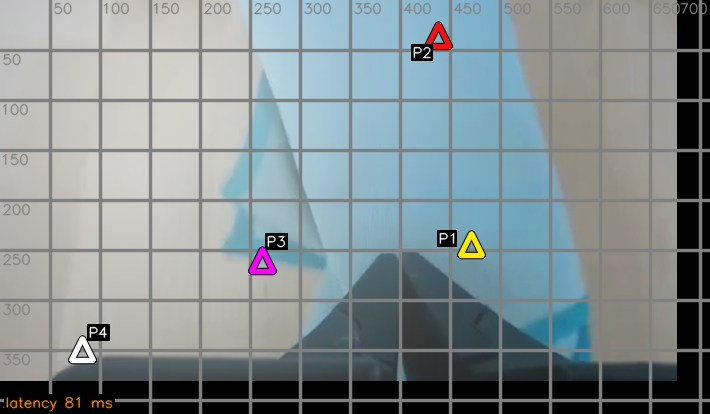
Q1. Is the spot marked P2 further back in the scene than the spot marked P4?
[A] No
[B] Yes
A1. [A]

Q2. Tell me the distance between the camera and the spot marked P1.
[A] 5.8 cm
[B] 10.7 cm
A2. [B]

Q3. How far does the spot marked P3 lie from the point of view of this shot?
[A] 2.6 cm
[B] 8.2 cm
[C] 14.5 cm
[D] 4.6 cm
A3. [C]

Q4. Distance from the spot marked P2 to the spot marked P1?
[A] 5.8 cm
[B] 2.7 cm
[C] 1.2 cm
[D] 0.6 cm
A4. [A]

